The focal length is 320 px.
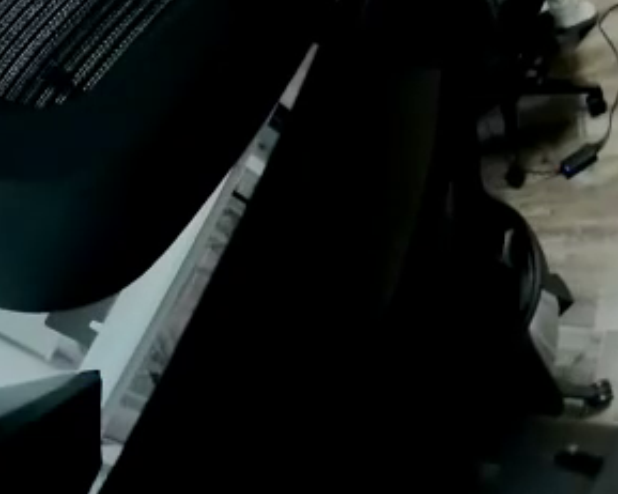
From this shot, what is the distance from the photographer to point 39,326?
129.8cm

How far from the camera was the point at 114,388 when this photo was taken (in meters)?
0.86

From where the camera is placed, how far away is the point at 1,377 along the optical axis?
0.94 m

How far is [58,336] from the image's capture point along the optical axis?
53.88 inches

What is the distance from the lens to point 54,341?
135.0 centimetres

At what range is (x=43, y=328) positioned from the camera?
1312mm
